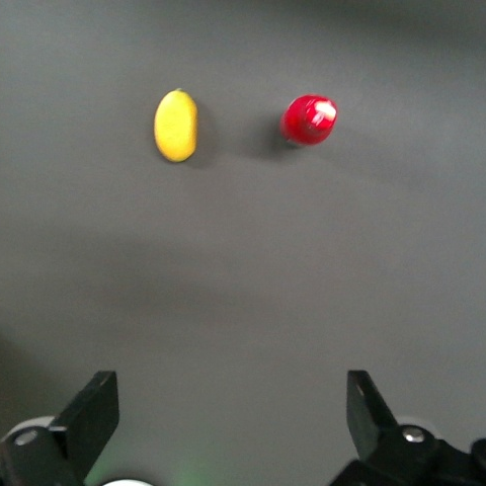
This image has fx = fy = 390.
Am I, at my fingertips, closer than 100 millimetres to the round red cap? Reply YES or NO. NO
